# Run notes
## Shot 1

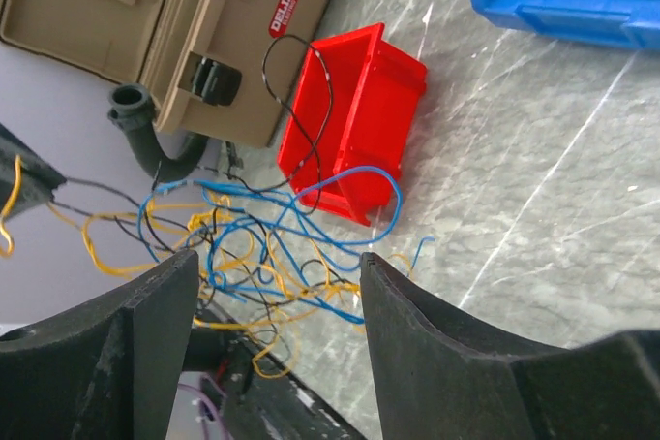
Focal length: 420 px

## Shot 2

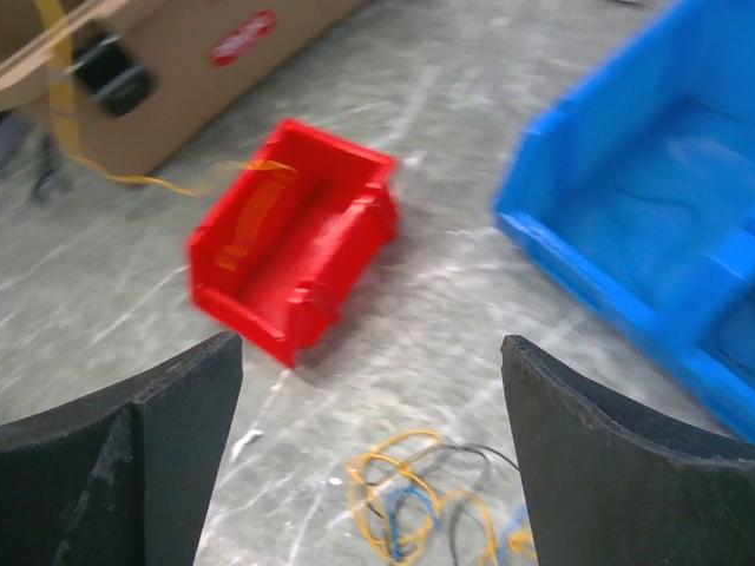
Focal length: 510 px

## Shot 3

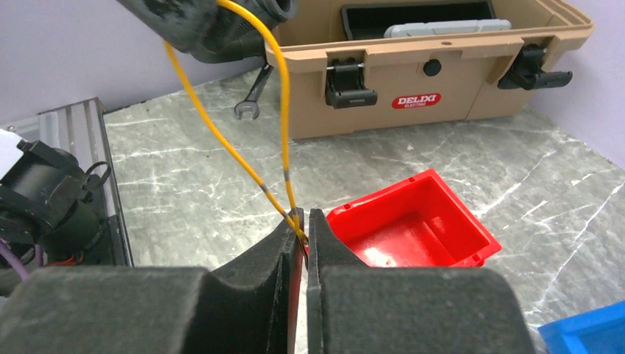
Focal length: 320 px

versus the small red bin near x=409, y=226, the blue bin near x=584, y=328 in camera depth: closer
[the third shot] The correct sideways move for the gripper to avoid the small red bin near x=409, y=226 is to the left.
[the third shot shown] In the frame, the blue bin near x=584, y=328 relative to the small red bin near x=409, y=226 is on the right.
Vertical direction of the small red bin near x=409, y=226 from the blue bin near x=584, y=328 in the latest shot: up
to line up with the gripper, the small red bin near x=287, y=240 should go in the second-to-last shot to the right.
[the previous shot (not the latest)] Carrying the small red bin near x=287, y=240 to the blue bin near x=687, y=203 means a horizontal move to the right in the frame.
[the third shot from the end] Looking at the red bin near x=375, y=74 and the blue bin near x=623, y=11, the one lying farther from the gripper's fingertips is the red bin.
